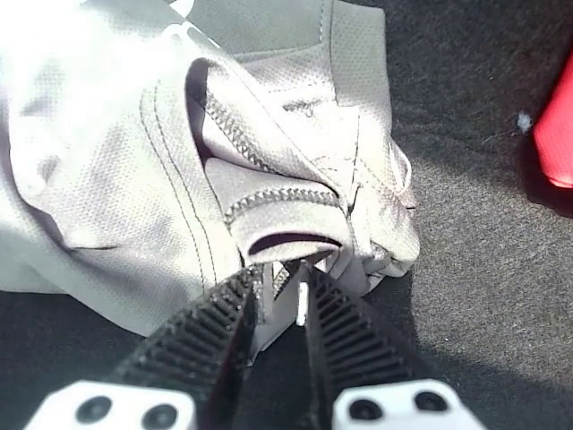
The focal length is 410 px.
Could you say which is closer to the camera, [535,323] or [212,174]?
[212,174]

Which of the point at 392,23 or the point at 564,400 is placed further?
the point at 564,400

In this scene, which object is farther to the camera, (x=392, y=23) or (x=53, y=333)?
(x=53, y=333)

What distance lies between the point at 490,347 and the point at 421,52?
6.13 inches

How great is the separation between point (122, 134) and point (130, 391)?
10.3 cm

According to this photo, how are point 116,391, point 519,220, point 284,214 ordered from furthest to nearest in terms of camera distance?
point 519,220, point 284,214, point 116,391

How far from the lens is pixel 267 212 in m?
0.146

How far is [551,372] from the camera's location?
8.69 inches

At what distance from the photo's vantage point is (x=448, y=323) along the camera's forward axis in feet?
0.697

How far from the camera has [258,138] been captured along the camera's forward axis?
14.5cm

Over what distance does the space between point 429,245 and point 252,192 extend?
0.324 ft

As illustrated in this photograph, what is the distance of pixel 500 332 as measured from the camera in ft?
0.701

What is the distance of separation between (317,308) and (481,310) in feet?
0.449

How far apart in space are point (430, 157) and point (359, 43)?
0.064 m

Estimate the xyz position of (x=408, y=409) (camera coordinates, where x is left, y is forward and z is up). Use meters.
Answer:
(-0.022, 0.072, -0.035)

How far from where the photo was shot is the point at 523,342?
0.706ft

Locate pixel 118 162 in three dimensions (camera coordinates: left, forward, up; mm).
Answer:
(63, 156, 18)

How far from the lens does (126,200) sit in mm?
160

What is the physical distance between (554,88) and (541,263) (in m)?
0.083

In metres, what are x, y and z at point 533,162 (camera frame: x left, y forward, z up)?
(-0.111, 0.181, 0.021)

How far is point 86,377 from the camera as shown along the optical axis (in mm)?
238

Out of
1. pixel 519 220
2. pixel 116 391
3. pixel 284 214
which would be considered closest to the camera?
pixel 116 391

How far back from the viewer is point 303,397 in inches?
9.24
